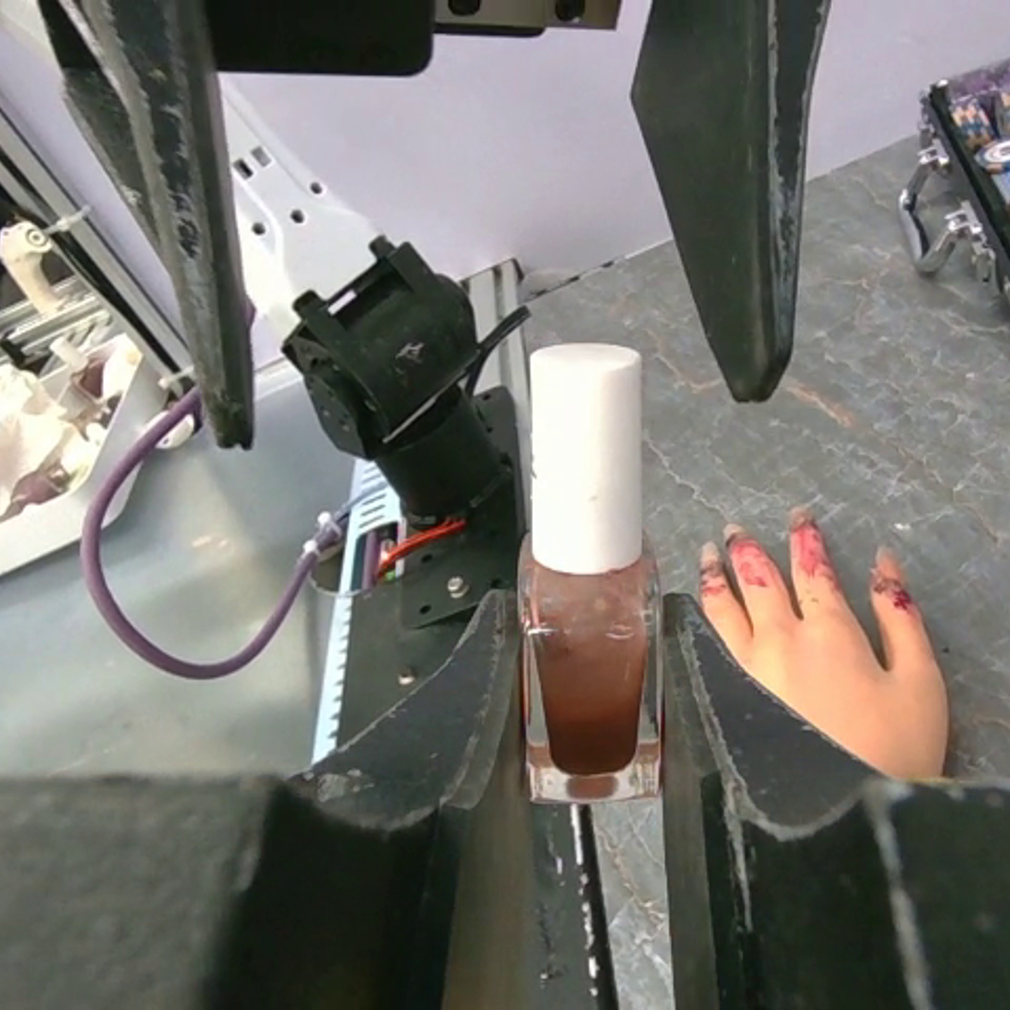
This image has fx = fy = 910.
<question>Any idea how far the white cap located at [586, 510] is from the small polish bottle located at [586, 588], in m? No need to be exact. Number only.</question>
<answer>0.01</answer>
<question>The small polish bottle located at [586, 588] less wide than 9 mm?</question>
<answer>nope</answer>
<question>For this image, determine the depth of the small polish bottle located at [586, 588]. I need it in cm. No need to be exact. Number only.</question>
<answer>13</answer>
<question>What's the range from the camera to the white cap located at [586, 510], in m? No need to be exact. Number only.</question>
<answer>0.13</answer>
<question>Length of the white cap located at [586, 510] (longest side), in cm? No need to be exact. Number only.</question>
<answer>3</answer>
